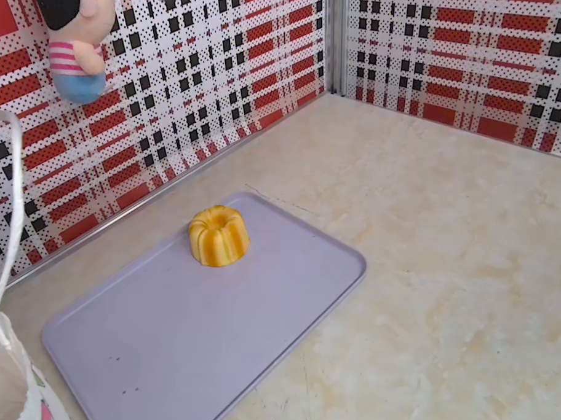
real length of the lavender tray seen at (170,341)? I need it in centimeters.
About 38.0 cm
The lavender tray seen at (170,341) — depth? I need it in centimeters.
About 51.3 cm
